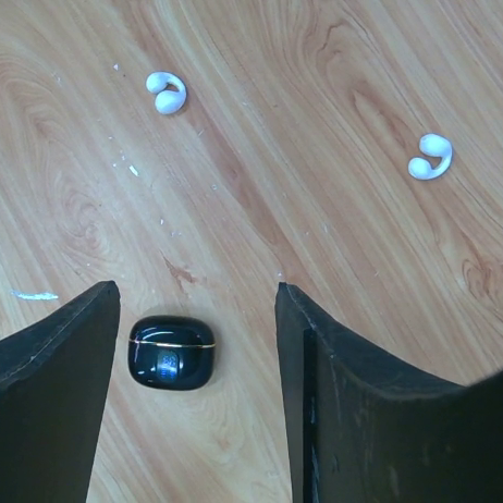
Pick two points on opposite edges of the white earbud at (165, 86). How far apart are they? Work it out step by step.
True span ~ 2.8 cm
Edge pixels: (158, 72), (177, 110)
Span in pixels = sqrt((177 - 158)**2 + (110 - 72)**2) = 42 px
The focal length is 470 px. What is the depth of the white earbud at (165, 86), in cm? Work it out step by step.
Distance = focal length * true span / span in pixels = 470 * 2.8 / 42 = 31.3 cm
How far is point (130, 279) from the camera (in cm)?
30.5
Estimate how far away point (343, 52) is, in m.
0.29
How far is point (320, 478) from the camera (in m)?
0.09
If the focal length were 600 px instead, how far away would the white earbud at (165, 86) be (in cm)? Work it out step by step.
Distance = focal length * true span / span in pixels = 600 * 2.8 / 42 = 40.0 cm
